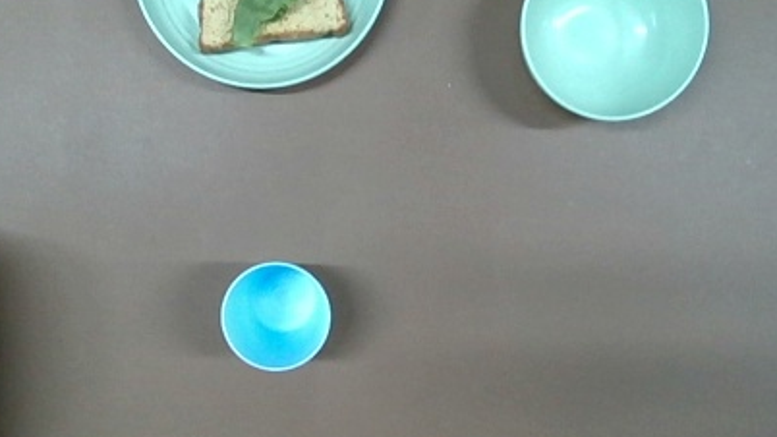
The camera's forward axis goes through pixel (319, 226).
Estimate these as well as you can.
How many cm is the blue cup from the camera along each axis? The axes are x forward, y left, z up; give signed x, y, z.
(59.1, 3.5, -7.2)
